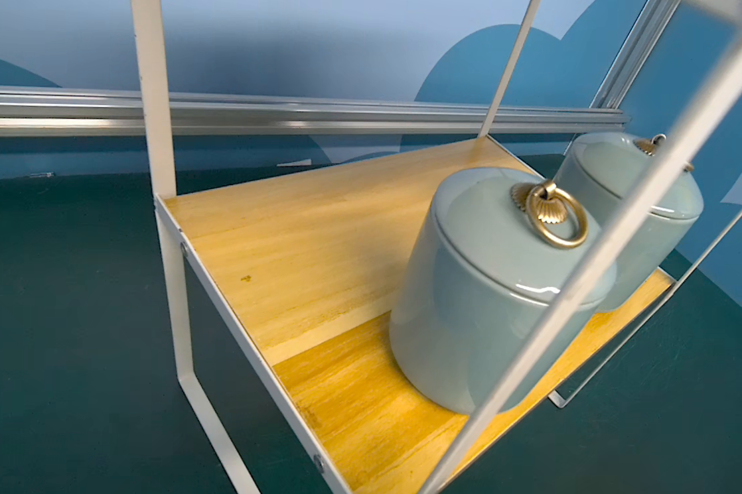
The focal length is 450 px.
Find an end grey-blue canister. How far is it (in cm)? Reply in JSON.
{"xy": [488, 272], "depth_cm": 14.9}
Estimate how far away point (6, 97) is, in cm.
37.4
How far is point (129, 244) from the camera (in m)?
0.410
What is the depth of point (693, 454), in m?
0.434
